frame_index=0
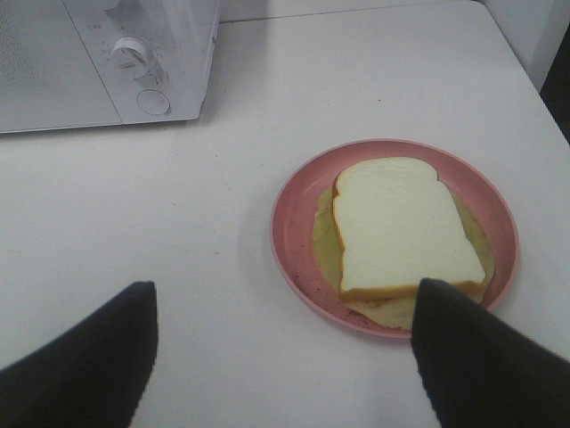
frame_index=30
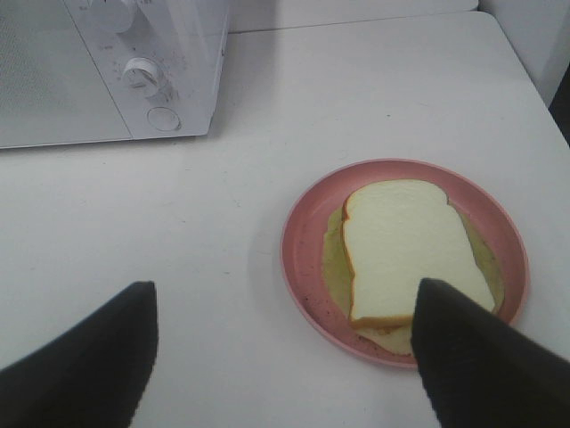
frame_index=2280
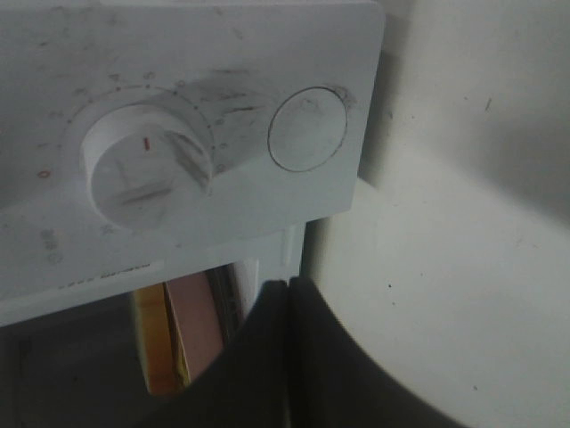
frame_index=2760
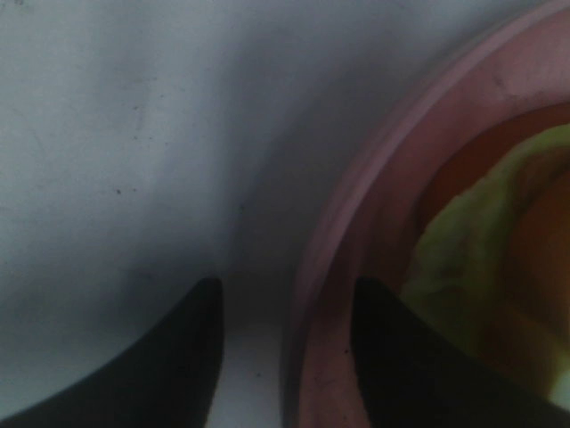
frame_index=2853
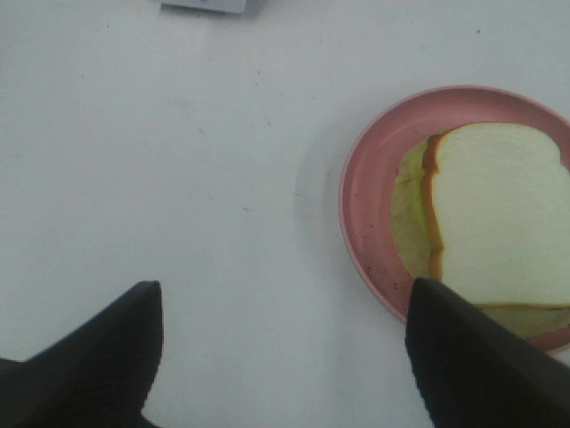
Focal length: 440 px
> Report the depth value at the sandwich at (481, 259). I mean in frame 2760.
The camera depth at the sandwich at (481, 259) is 121 mm.
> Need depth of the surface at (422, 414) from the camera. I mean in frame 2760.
The range from the camera to the surface at (422, 414) is 70 mm.
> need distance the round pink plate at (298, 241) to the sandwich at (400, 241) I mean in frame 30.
Between the round pink plate at (298, 241) and the sandwich at (400, 241), the distance is 102 mm.
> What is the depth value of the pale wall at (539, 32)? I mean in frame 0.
The distance between the camera and the pale wall at (539, 32) comes out to 533 mm.
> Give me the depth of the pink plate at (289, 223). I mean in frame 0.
The z-distance from the camera to the pink plate at (289, 223) is 428 mm.
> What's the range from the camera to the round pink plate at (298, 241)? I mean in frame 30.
Relative to the camera, the round pink plate at (298, 241) sits at a depth of 434 mm.
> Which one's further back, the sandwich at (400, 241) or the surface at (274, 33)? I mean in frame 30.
Between the sandwich at (400, 241) and the surface at (274, 33), the greater distance from the camera belongs to the surface at (274, 33).
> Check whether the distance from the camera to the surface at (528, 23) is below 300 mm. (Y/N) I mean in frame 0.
N.
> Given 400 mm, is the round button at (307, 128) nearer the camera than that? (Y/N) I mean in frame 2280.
Y.
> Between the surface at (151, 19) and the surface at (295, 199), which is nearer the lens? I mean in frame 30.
Depth-wise, of the surface at (295, 199) and the surface at (151, 19), the nearer is the surface at (151, 19).
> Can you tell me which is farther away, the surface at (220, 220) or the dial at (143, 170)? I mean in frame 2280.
Ranking the surface at (220, 220) and the dial at (143, 170) by depth, the farther comes out as the surface at (220, 220).
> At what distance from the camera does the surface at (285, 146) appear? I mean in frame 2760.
Along the camera's viewing axis, the surface at (285, 146) is 123 mm out.
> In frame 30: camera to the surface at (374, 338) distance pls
From where the picture was taken, the surface at (374, 338) is about 357 mm away.
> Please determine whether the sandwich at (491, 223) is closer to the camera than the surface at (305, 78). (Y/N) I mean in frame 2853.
Y.
